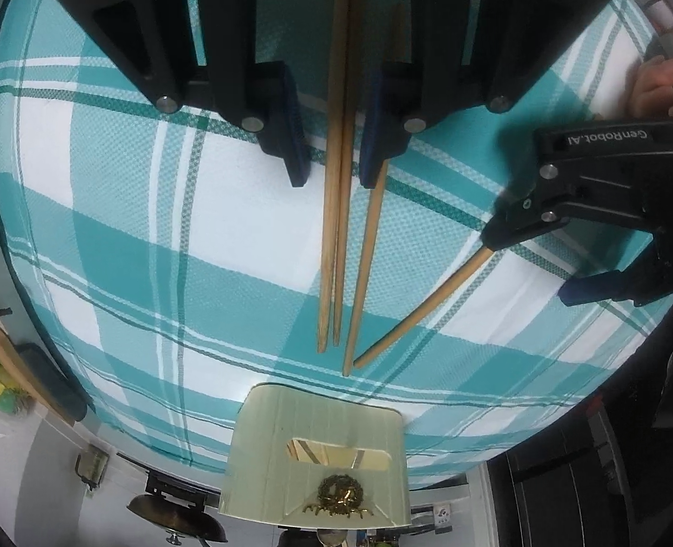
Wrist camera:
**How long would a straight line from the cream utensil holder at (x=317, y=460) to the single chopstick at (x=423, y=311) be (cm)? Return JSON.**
{"answer_cm": 14.8}

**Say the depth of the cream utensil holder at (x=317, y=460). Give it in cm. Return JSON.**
{"answer_cm": 19.6}

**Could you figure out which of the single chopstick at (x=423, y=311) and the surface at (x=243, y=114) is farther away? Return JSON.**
{"answer": "single chopstick at (x=423, y=311)"}

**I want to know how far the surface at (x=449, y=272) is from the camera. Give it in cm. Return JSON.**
{"answer_cm": 15.5}

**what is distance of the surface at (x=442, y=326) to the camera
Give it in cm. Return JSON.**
{"answer_cm": 18.3}

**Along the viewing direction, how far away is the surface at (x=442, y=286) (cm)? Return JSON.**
{"answer_cm": 16.2}

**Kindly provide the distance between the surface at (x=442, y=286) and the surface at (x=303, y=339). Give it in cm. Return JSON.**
{"answer_cm": 9.8}

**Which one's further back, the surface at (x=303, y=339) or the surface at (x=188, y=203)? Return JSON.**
{"answer": "surface at (x=303, y=339)"}

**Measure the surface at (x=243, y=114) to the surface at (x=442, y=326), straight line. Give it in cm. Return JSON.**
{"answer_cm": 17.1}

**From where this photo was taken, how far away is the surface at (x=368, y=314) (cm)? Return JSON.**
{"answer_cm": 17.6}

